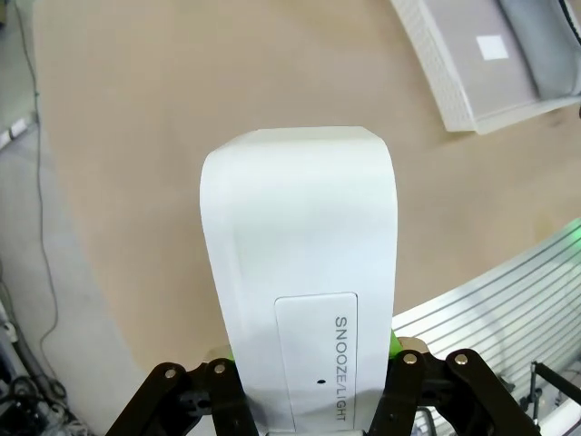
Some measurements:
At what distance from the camera does the white box @ x=300, y=228 appear in cm? Return JSON.
Answer:
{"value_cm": 7.5}
depth of point x=418, y=137
Answer in cm. Return JSON.
Answer:
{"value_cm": 36.2}
How far is point x=108, y=157 from me, looking through this camera in cm? Return JSON.
Answer:
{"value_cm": 32.9}
Could you work out the distance between the white box @ x=300, y=228 and point x=257, y=20 in cm? Return JSON.
Answer:
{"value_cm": 35.2}
